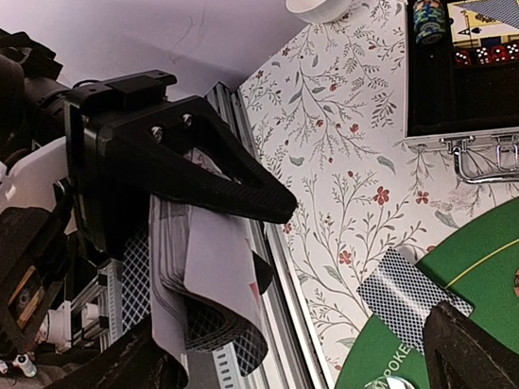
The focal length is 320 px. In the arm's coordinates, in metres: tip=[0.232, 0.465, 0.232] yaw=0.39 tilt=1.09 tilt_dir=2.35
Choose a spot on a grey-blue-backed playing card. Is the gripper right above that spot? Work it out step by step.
Grey-blue-backed playing card: at (397, 292)
Spot straight below the gripper: (444, 313)
Error right in the picture: about -0.043 m
Error up in the picture: about 0.029 m
Picture right, in the arm's axes = (cos(yaw), sin(yaw)) = (cos(0.39), sin(0.39)) = (0.925, 0.380)
Picture up, in the arm's axes = (-sin(yaw), cos(yaw)) = (-0.380, 0.925)
Move = error right * picture right + error up * picture up = -0.043 * (0.925, 0.380) + 0.029 * (-0.380, 0.925) = (-0.051, 0.010) m
Goal = tip + move = (0.232, 0.465) + (-0.051, 0.010) = (0.181, 0.475) m
Length of the move = sqrt((-0.051)^2 + 0.010^2) = 0.052 m
Lined up (within 0.02 m)? 0.052 >= 0.02, so no
